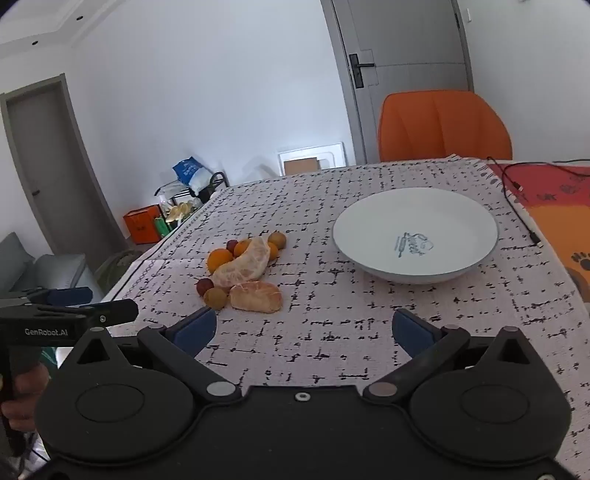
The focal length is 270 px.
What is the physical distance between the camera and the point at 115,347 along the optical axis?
0.064 meters

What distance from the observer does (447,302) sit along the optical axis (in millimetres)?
242

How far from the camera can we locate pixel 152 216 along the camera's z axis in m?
2.230

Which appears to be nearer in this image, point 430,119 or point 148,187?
point 430,119

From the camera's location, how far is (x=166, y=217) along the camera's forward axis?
215.4cm

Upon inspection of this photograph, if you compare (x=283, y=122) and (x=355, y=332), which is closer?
(x=355, y=332)

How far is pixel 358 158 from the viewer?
179.7cm

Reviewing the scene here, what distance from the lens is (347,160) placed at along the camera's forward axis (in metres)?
1.824

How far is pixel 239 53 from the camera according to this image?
1.521 metres

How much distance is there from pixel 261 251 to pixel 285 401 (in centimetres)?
30.6

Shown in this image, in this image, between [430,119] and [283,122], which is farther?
[283,122]

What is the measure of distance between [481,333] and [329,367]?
0.141 metres

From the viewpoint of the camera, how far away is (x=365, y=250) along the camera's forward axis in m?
0.333

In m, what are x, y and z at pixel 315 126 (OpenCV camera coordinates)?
(0.085, -0.789, 1.742)

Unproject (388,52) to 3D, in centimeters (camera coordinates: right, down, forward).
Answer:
(53.1, -118.9, 135.5)

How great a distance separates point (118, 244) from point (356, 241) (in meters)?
2.944

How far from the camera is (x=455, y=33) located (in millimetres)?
1152

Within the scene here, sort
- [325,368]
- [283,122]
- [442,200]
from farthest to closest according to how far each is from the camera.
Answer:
[283,122]
[442,200]
[325,368]

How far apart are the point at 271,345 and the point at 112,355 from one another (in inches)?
8.06

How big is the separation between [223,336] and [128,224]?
8.866ft

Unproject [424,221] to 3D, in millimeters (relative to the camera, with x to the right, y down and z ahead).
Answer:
(171, -31, 358)

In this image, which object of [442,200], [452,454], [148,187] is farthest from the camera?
[148,187]

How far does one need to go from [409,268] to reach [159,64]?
2303 millimetres
